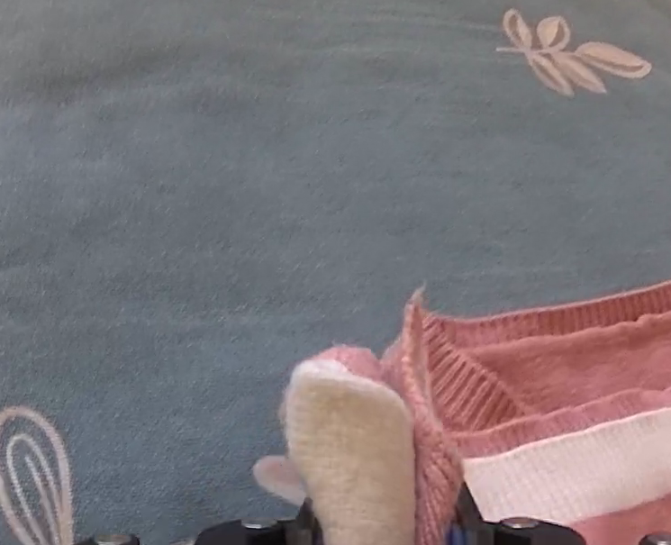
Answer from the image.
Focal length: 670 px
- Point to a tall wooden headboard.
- I can't tell, because I don't see any tall wooden headboard.
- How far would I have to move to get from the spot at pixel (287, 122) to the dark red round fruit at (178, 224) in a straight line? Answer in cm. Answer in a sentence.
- There isn't a dark red round fruit in this view.
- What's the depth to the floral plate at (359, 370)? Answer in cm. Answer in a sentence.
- I don't see the floral plate anywhere in the frame.
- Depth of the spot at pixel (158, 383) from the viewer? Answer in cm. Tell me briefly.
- Around 22.8cm.
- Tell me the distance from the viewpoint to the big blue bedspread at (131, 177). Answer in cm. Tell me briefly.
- Somewhere near 27.2cm.
